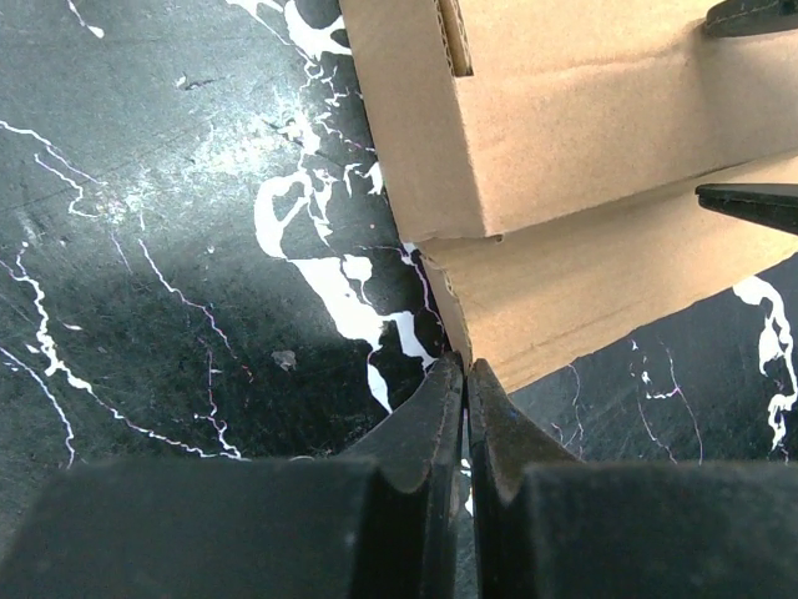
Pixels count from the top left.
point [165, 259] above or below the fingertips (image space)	above
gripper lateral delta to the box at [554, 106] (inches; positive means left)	-0.8
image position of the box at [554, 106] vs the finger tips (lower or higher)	higher
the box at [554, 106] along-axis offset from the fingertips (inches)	0.8
